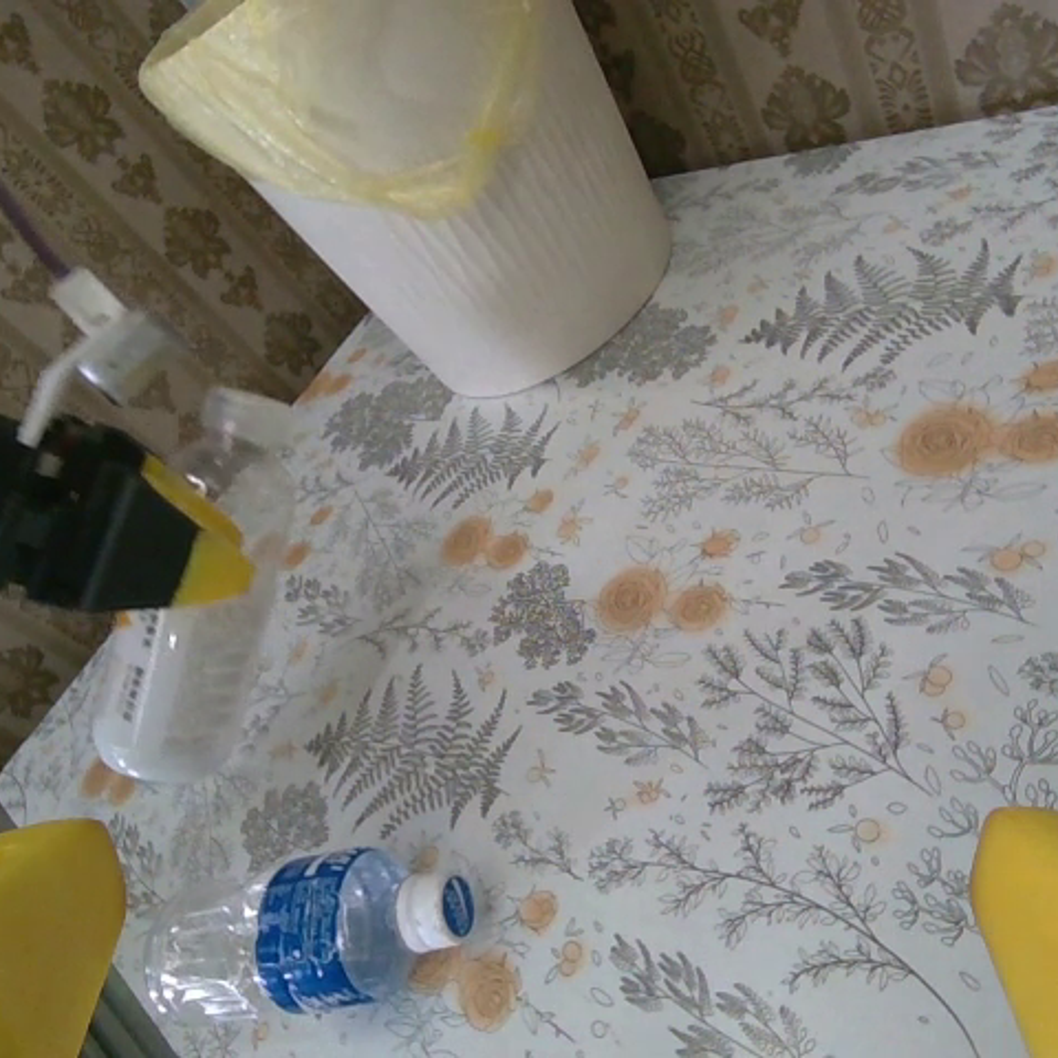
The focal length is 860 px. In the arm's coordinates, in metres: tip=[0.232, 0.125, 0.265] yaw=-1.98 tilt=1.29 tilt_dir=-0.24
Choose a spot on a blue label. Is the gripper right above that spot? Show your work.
Blue label: pixel (303, 975)
Spot straight below the gripper: below the image
Gap right in the image ≈ -0.228 m
Gap up in the image ≈ 0.083 m
Image right, in the arm's axes = (cos(yaw), sin(yaw)) = (cos(-1.98), sin(-1.98)) = (-0.398, -0.917)
Image up, in the arm's axes = (-sin(yaw), cos(yaw)) = (0.917, -0.398)
Move = gap right * image right + gap up * image up = -0.228 * (-0.398, -0.917) + 0.083 * (0.917, -0.398) = (0.167, 0.176) m
Goal = tip + move = (0.232, 0.125) + (0.167, 0.176) = (0.399, 0.301) m
Length of the move = sqrt(0.167^2 + 0.176^2) = 0.243 m
Lined up (within 0.02 m)? 0.243 >= 0.02, so no
